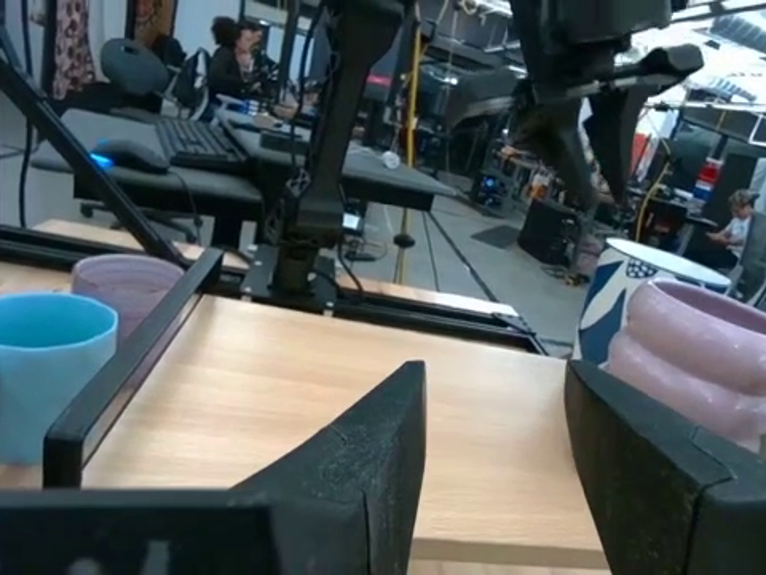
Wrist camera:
Is the mug located at (x=43, y=334) positioned less than 90cm from the arm's fingertips? (Y/N)
Answer:
Y
